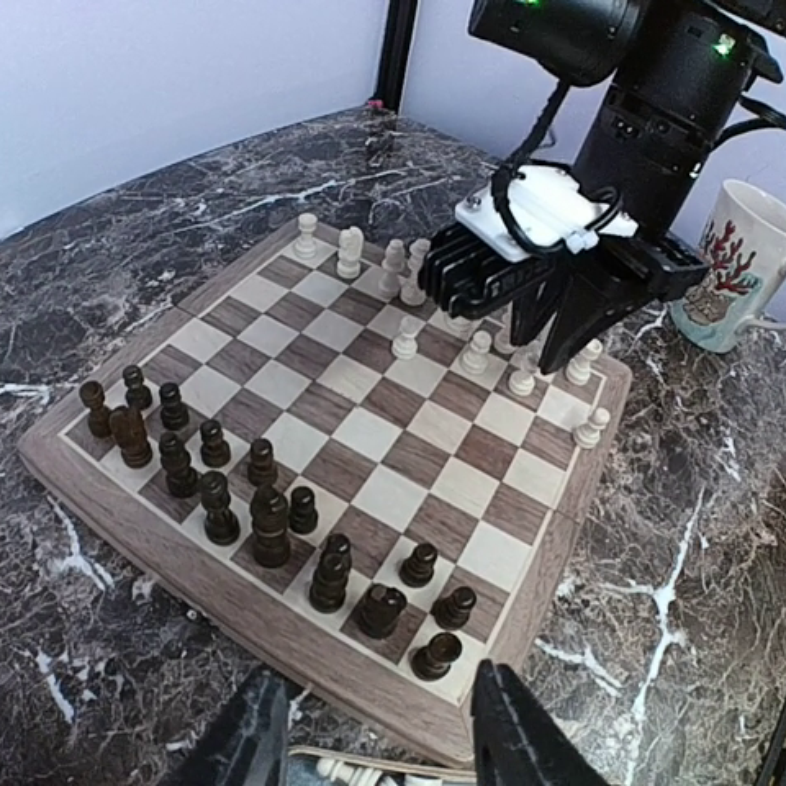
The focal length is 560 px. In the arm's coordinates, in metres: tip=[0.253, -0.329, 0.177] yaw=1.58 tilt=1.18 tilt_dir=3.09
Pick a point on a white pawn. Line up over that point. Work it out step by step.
White pawn: at (587, 434)
Where the gripper would land: (325, 768)
Offset right in the image: about 0.145 m
Offset up in the image: about 0.175 m
Image right, in the arm's axes = (cos(yaw), sin(yaw)) = (cos(1.58), sin(1.58)) = (-0.009, 1.000)
Image up, in the arm's axes = (-sin(yaw), cos(yaw)) = (-1.000, -0.009)
Move = offset right * image right + offset up * image up = 0.145 * (-0.009, 1.000) + 0.175 * (-1.000, -0.009) = (-0.176, 0.143) m
New position = tip + move = (0.253, -0.329) + (-0.176, 0.143) = (0.077, -0.186) m
Length of the move = sqrt((-0.176)^2 + 0.143^2) = 0.227 m
Lined up to begin with (within 0.02 m)? 0.227 >= 0.02, so no
